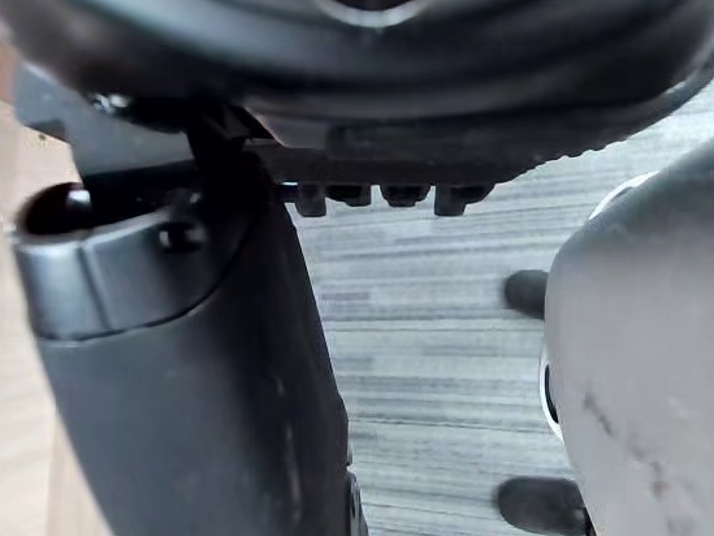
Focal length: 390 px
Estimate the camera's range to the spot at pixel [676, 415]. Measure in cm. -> The distance between the lens and the spot at pixel [676, 415] is 9.7 centimeters.
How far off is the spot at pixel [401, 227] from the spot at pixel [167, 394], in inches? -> The estimated distance from the spot at pixel [401, 227] to the spot at pixel [167, 394] is 25.1 inches.
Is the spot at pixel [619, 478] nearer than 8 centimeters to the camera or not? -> No.
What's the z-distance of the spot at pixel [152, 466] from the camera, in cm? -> The estimated depth of the spot at pixel [152, 466] from the camera is 5.8 centimeters.
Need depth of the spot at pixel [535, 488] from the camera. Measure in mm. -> The z-distance from the camera to the spot at pixel [535, 488] is 559 millimeters.
